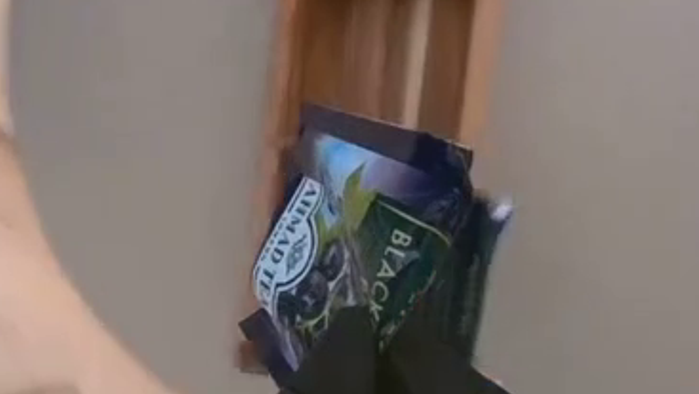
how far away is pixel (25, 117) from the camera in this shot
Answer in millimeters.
283 mm.

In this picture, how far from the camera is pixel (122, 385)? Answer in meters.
0.278 m.

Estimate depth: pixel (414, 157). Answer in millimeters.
112 mm.

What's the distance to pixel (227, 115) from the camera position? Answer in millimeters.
277 mm.

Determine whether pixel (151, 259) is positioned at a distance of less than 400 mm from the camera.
Yes.

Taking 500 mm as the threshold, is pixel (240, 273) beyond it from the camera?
No.

